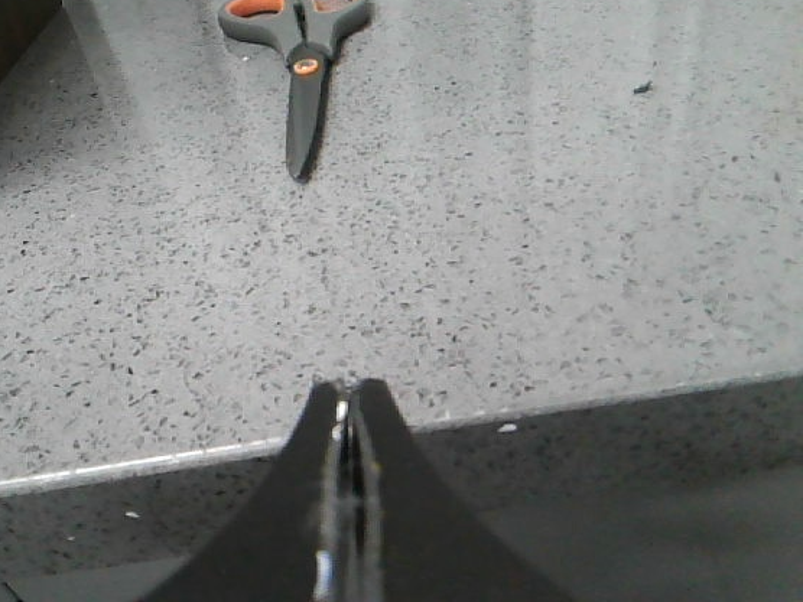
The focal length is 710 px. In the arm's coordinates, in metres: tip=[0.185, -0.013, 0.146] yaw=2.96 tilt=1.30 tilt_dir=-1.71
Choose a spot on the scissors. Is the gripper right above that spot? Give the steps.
Scissors: pixel (299, 41)
Going straight down, the gripper lands at: (387, 564)
Offset right in the picture ≈ -0.021 m
Offset up in the picture ≈ 0.253 m
Picture right, in the arm's axes = (cos(yaw), sin(yaw)) = (cos(2.96), sin(2.96)) = (-0.984, 0.181)
Picture up, in the arm's axes = (-sin(yaw), cos(yaw)) = (-0.181, -0.984)
Move = offset right * picture right + offset up * picture up = -0.021 * (-0.984, 0.181) + 0.253 * (-0.181, -0.984) = (-0.025, -0.253) m
Target = tip + move = (0.185, -0.013) + (-0.025, -0.253) = (0.160, -0.266) m
Length of the move = sqrt((-0.025)^2 + (-0.253)^2) = 0.254 m
Lined up (within 0.02 m)? 0.254 >= 0.02, so no
